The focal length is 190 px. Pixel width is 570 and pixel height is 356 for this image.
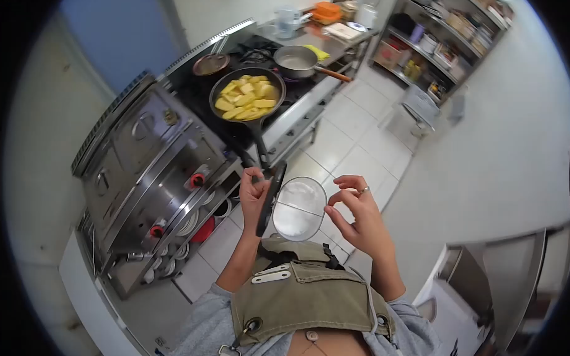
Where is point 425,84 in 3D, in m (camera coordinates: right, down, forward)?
(1.799, -1.215, 1.724)

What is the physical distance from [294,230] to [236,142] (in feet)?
1.64

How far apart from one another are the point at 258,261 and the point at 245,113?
505 mm

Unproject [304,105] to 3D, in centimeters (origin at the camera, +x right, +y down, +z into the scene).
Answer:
(8.9, -32.9, 81.8)

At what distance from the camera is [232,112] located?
25.97 inches

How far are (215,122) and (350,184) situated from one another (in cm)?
66.6

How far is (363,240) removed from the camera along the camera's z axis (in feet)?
0.83

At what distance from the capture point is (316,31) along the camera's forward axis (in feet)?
3.80

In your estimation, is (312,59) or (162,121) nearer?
(162,121)

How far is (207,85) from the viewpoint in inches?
31.86

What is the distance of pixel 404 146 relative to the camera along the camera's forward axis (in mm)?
1618

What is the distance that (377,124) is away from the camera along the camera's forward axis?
1.67m

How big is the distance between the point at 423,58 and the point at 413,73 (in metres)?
0.24

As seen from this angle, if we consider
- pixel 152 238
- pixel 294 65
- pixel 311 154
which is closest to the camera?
pixel 152 238

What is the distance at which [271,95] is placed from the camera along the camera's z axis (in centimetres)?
69.7

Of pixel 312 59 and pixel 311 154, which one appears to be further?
pixel 311 154

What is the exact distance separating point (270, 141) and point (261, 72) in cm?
30.7

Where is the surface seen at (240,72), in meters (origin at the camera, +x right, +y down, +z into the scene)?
(-0.193, -0.450, 0.707)

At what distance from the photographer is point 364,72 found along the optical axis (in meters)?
1.85

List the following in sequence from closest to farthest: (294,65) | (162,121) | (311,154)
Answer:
(162,121) → (294,65) → (311,154)

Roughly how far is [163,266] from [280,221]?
1030mm

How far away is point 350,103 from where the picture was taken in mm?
1730
